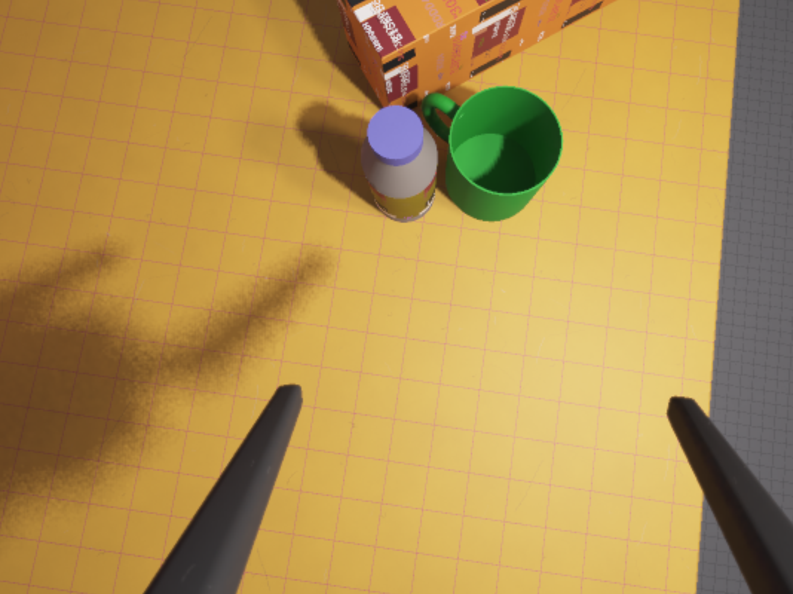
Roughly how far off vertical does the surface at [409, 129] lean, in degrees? 90
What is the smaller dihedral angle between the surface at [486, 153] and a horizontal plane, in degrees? 0
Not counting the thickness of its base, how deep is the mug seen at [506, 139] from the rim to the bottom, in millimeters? 87
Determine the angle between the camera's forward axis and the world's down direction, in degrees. 4
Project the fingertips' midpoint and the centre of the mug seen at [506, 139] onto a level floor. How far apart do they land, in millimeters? 140
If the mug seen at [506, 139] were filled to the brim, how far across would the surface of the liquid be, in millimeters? 69
